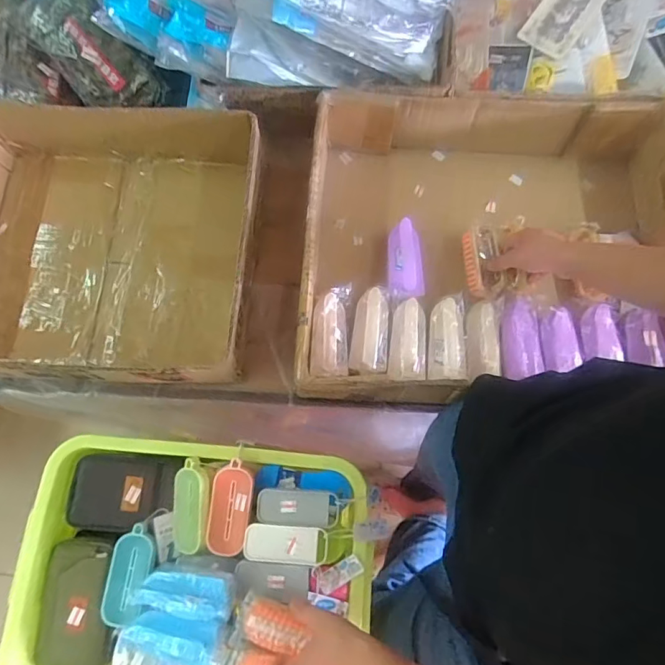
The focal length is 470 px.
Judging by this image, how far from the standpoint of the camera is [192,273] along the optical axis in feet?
2.678

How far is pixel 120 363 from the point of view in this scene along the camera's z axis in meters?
0.751

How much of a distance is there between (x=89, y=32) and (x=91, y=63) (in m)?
0.048

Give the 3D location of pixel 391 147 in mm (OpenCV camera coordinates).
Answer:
(110, -345, 877)

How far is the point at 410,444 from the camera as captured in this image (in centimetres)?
120.5

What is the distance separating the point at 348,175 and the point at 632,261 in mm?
539

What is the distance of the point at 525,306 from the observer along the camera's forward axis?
0.717m

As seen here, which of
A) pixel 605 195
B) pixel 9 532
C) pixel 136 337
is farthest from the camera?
pixel 9 532

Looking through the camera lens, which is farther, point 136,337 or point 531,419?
point 136,337

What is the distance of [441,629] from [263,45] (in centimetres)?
89.9

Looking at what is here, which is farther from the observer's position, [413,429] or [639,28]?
[413,429]

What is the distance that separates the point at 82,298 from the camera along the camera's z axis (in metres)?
0.795

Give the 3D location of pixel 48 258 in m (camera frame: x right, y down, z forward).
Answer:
(-0.495, -0.130, 0.817)

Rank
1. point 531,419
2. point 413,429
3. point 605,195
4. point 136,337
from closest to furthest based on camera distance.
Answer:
point 531,419
point 136,337
point 605,195
point 413,429

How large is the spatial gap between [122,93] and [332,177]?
1.336 feet

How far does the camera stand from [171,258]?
823 millimetres

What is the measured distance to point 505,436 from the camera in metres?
0.491

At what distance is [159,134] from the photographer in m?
0.811

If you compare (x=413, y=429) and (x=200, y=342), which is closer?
(x=200, y=342)

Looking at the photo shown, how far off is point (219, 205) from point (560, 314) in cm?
60.6

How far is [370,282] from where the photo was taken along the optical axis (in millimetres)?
909

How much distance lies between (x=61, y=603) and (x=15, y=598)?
0.230 feet

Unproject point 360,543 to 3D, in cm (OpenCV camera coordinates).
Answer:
(4.1, 31.1, 69.0)
